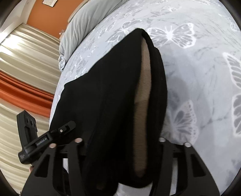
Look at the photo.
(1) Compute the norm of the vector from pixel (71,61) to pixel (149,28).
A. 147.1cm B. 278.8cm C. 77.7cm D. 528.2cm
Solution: C
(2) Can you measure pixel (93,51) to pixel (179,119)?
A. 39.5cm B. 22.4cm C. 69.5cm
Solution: A
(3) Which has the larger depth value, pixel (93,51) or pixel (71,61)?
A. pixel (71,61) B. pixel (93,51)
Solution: A
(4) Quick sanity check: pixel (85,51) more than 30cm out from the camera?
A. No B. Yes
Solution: B
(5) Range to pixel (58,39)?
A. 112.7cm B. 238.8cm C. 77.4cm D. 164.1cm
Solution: D
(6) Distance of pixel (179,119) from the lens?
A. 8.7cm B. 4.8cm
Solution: A
